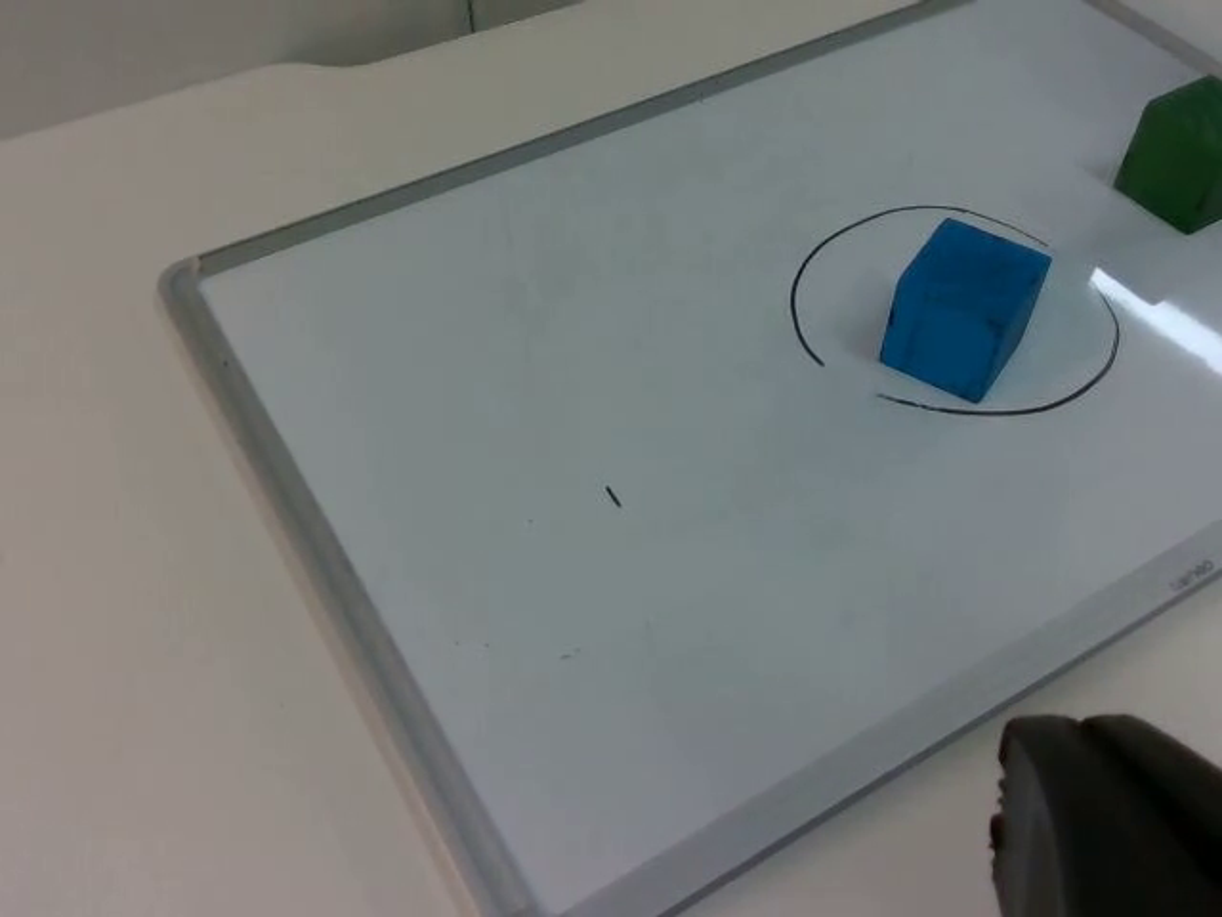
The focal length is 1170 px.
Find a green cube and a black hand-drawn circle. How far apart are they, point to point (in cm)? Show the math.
Green cube: at (1175, 155), depth ~ 57.2 cm
Black hand-drawn circle: at (802, 308), depth ~ 55.7 cm
Gap in the image plane ~ 19.7 cm
Depth gap = 57.2 - 55.7 = 1.5 cm
Distance = sqrt(gap in the image plane**2 + depth gap**2) = sqrt(19.7**2 + 1.5**2) = 19.8 cm
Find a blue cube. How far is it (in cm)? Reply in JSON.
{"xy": [965, 308], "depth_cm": 48.5}
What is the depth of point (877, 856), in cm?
39.0
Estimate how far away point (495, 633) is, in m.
0.445
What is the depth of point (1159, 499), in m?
0.481
